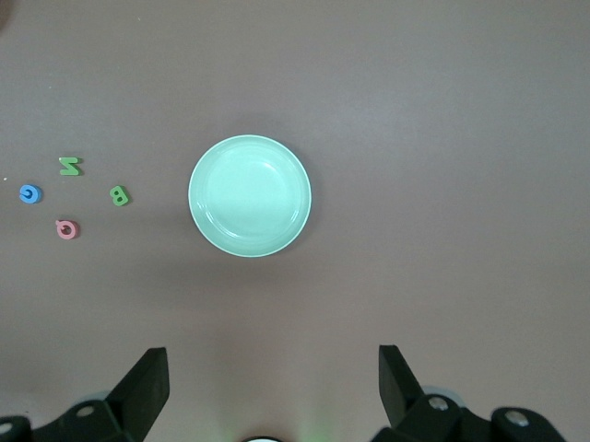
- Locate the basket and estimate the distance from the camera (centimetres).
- I can't tell, because I don't see any basket.
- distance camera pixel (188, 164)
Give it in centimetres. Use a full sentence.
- Looking through the camera, pixel (188, 164) is about 59.3cm away.
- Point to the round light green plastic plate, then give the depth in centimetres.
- (251, 195), 59.6cm
